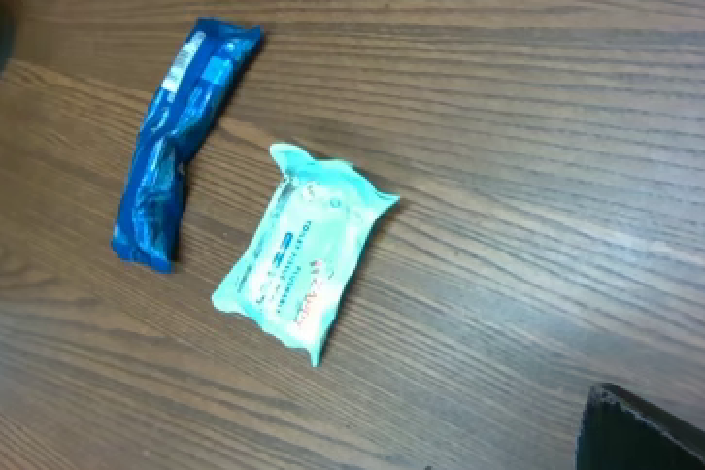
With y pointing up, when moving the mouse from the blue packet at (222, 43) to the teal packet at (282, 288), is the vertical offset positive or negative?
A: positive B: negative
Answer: B
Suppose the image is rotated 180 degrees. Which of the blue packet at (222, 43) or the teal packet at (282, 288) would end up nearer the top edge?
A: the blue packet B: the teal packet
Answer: B
